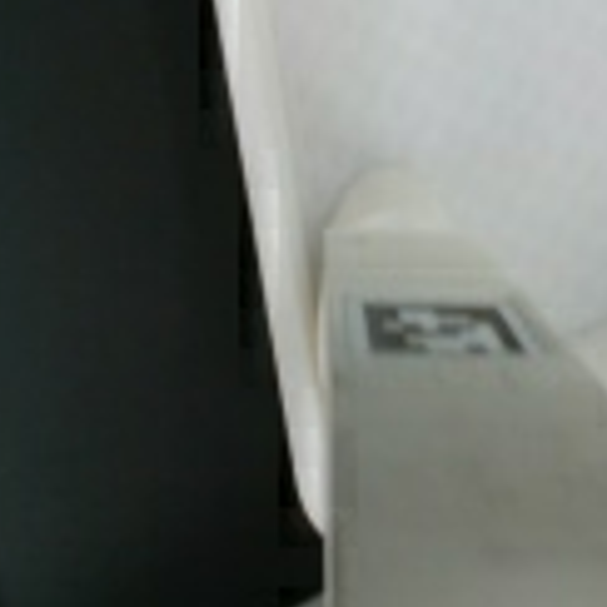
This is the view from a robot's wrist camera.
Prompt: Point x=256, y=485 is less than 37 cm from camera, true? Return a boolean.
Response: true

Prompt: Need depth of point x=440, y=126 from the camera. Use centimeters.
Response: I'd say 19 cm.

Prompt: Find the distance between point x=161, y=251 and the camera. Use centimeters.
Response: About 20 cm from the camera.

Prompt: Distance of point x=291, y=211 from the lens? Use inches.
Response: Somewhere near 7 in.

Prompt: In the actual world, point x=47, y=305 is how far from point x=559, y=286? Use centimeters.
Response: The distance is about 13 cm.

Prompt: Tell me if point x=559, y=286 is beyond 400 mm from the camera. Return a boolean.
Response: false

